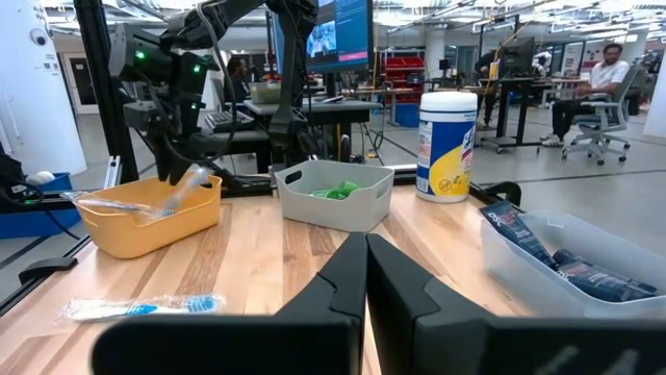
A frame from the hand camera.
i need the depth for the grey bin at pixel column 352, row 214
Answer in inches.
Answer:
21.8
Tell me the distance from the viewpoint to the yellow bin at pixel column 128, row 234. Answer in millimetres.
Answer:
479
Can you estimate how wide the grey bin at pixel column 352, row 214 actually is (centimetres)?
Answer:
20.4
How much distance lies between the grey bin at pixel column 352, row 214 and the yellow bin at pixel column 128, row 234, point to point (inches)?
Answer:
13.2
